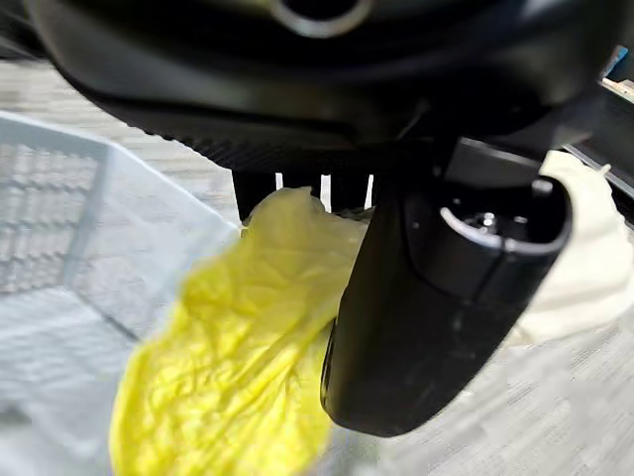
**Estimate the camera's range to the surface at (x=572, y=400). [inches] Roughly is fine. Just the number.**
33

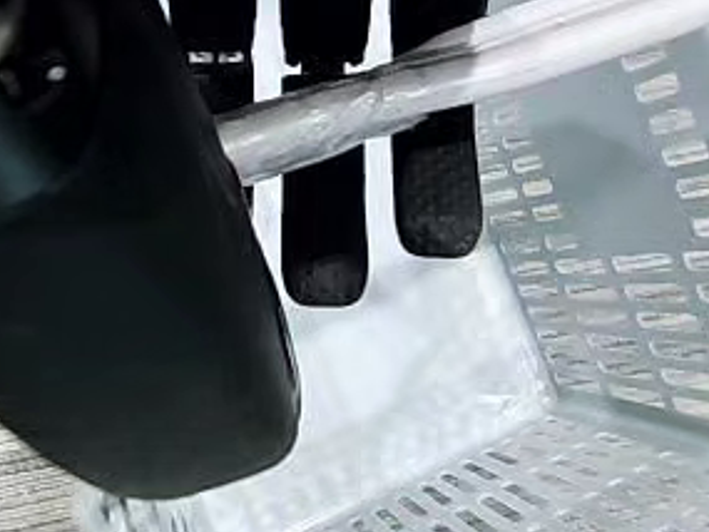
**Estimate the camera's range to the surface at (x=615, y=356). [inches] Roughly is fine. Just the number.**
15

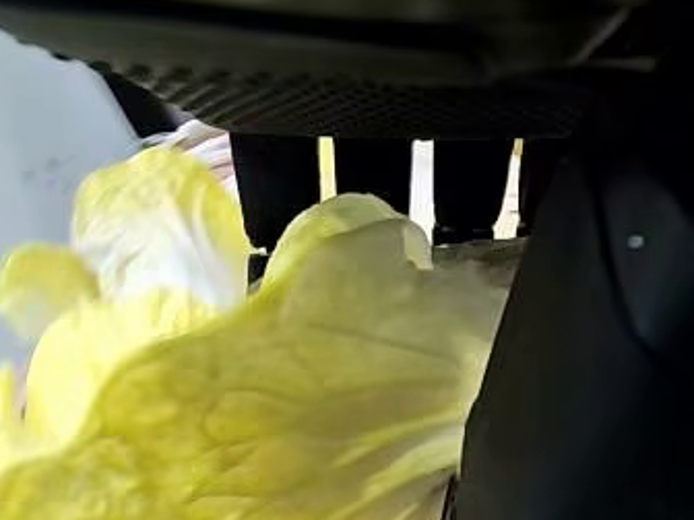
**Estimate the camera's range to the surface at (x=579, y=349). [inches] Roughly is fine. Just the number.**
2

